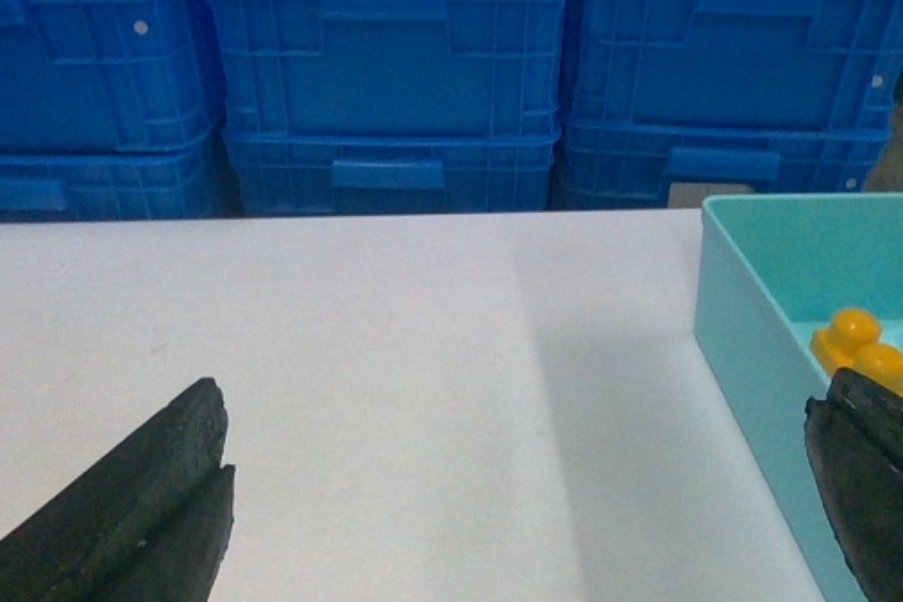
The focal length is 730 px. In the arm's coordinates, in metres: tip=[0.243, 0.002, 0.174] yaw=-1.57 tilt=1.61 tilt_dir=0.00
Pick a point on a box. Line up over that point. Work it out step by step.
Box: pixel (751, 317)
Spot straight below the gripper: below the image
Gap right in the image ≈ 0.146 m
Gap up in the image ≈ 0.239 m
Image right, in the arm's axes = (cos(yaw), sin(yaw)) = (cos(-1.57), sin(-1.57)) = (0.001, -1.000)
Image up, in the arm's axes = (-sin(yaw), cos(yaw)) = (1.000, 0.001)
Move = gap right * image right + gap up * image up = 0.146 * (0.001, -1.000) + 0.239 * (1.000, 0.001) = (0.239, -0.146) m
Target = tip + move = (0.243, 0.002) + (0.239, -0.146) = (0.482, -0.144) m
Length of the move = sqrt(0.239^2 + (-0.146)^2) = 0.280 m
Lined up before the move (within 0.02 m)? 0.280 >= 0.02, so no
